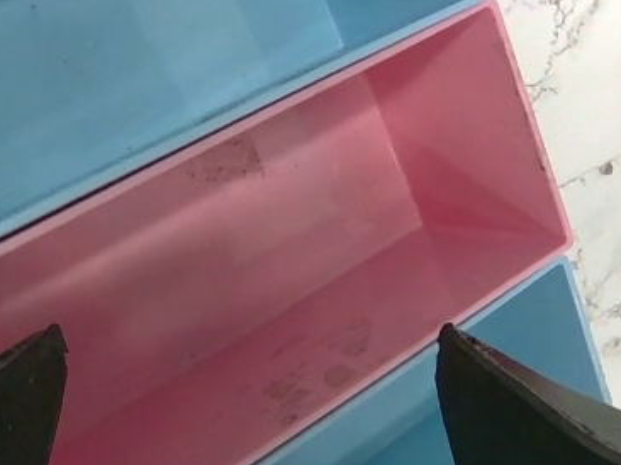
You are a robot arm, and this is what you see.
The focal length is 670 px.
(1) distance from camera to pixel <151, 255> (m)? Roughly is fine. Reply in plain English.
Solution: Pixel <151, 255> sits 0.21m from the camera.
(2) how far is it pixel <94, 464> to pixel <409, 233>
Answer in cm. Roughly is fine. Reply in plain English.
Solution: The estimated distance from pixel <409, 233> to pixel <94, 464> is 14cm.
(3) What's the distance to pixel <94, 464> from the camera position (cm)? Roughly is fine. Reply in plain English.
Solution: Along the camera's viewing axis, pixel <94, 464> is 18cm out.
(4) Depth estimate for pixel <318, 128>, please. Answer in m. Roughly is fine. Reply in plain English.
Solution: In camera coordinates, pixel <318, 128> has a depth of 0.24m.
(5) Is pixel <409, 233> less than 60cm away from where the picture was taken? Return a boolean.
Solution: true
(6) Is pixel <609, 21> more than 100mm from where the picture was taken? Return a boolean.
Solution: true
